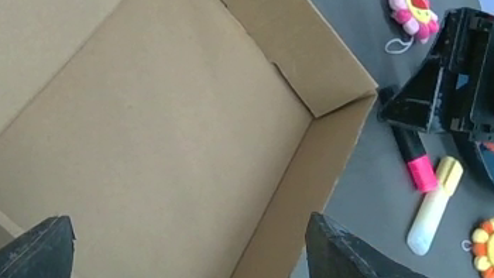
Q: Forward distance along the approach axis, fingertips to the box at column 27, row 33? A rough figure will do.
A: 13 centimetres.
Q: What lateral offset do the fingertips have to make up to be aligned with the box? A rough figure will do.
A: 8 centimetres to the left.
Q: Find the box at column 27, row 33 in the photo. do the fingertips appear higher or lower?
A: Lower.
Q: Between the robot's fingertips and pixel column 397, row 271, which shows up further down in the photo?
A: Pixel column 397, row 271.
